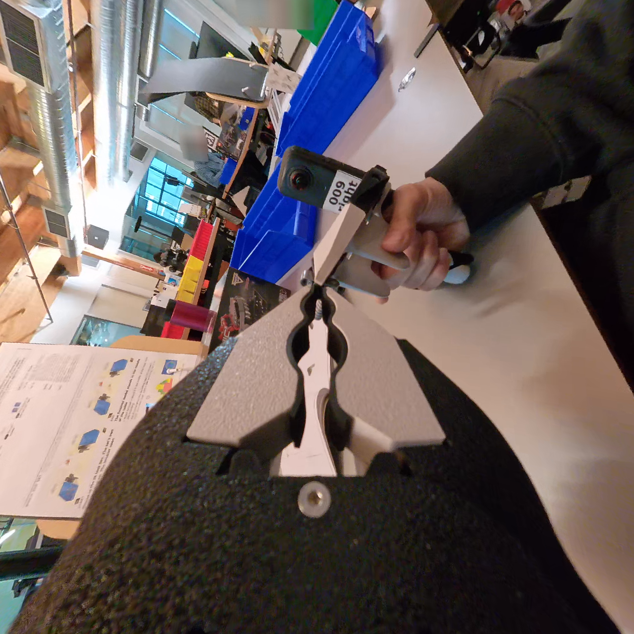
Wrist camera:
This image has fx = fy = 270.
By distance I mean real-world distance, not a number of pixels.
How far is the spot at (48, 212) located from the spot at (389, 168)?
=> 600.3 centimetres
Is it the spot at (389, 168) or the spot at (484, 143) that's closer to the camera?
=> the spot at (484, 143)
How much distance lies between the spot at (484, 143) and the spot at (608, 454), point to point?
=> 22.5 centimetres
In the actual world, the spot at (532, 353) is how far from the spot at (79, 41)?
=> 742.7 centimetres
